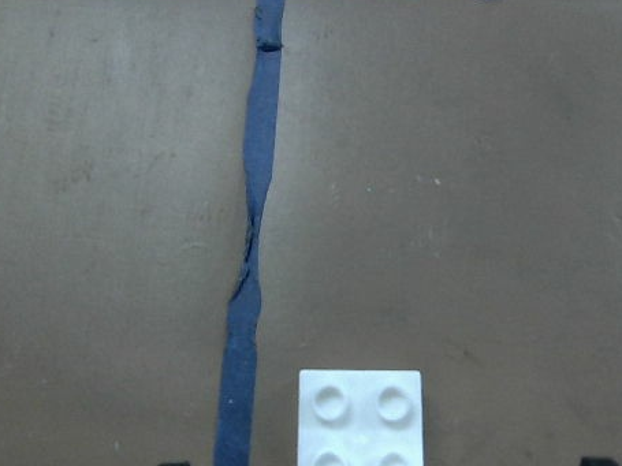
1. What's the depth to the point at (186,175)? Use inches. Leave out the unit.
8.1
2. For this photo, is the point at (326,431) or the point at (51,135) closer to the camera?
point at (326,431)
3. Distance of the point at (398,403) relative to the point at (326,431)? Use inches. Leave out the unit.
0.8
